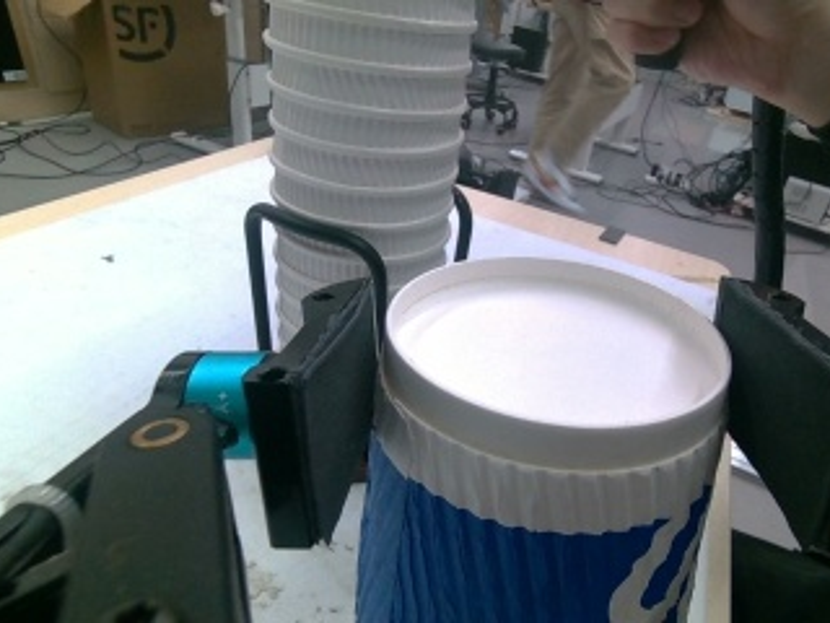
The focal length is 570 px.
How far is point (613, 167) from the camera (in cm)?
313.5
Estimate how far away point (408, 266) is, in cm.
23.7
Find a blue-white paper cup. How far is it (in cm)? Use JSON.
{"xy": [551, 427], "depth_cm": 7.4}
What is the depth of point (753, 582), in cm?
37.0
